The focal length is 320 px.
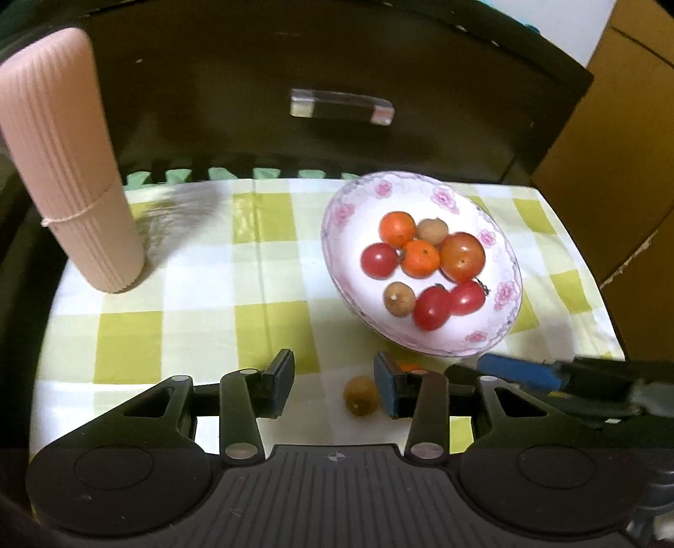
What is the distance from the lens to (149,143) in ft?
0.787

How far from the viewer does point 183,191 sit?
10.30 inches

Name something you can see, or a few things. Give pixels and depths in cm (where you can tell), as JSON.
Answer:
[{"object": "brown fruit", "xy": [361, 395], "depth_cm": 18.9}, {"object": "tabletop", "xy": [202, 295], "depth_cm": 21.9}, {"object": "shiny handle", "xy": [341, 108], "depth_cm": 23.6}, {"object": "ribbed pink cylinder", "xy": [68, 165]}]

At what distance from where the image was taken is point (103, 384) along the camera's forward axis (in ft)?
0.543

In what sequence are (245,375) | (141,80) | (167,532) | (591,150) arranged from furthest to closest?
(591,150) → (141,80) → (245,375) → (167,532)

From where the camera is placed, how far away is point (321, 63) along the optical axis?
0.693 ft

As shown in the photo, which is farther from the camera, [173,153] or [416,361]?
[173,153]

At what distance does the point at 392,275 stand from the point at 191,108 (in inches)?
9.01

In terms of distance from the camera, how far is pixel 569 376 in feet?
0.466

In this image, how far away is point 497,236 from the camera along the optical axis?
0.895ft

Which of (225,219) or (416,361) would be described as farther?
(225,219)

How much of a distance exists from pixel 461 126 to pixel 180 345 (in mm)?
323

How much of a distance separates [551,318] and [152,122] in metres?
0.435

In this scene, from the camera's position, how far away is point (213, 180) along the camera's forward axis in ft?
0.909

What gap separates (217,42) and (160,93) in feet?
0.222

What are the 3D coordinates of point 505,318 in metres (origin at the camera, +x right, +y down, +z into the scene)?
(0.136, 0.027, 0.228)

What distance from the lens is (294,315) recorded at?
0.227 meters

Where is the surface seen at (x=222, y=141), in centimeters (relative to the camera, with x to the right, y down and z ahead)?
(-10.7, -13.6, 26.0)
